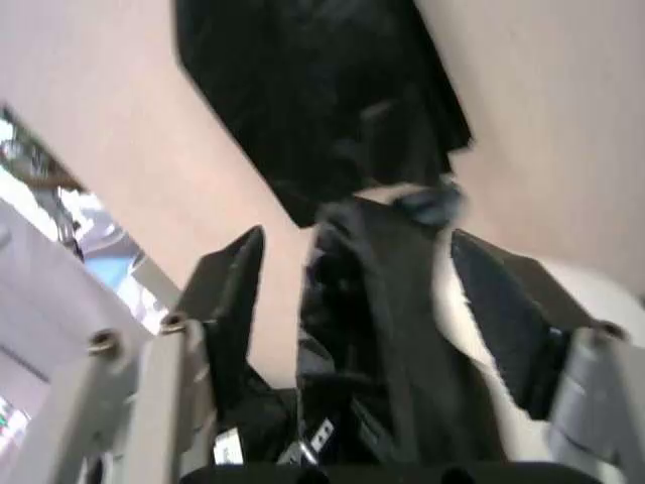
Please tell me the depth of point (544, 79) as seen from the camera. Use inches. Approx. 14.8in.
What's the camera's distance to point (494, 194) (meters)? Approx. 0.480m.
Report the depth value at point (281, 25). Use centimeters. Approx. 36.8cm.
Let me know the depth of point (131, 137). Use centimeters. Approx. 59.8cm.
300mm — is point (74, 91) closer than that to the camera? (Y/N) N.
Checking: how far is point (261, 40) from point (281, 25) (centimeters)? Approx. 3.2cm.
